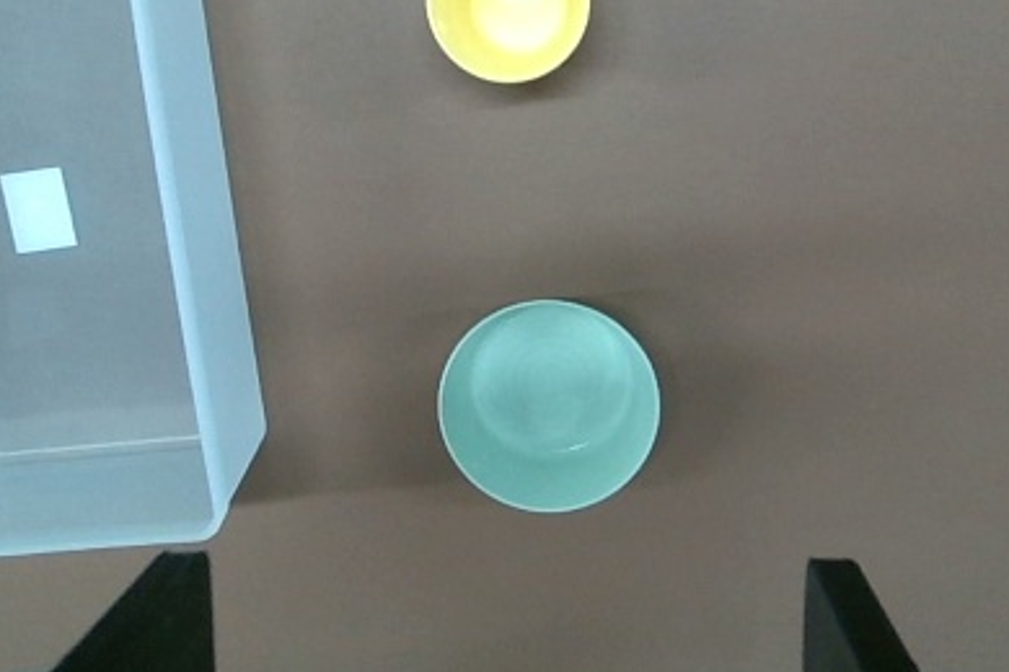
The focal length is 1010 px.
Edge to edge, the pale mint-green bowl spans 123 millimetres.
